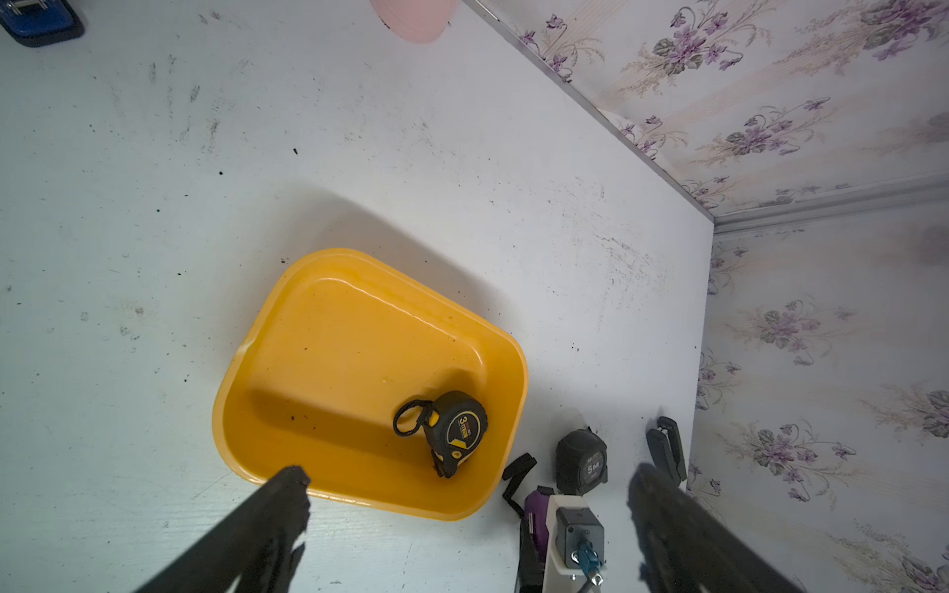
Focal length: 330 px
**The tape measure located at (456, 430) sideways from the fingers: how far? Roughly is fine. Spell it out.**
left twelve millimetres

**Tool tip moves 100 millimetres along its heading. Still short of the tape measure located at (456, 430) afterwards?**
yep

